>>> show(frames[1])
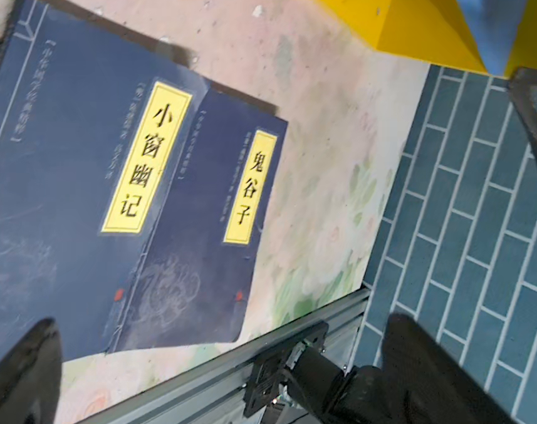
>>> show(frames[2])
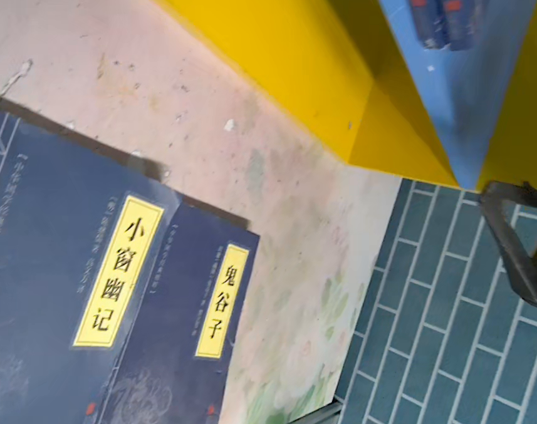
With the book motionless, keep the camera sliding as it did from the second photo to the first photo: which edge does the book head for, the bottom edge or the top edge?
the top edge
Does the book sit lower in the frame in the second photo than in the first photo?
yes
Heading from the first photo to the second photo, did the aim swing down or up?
up
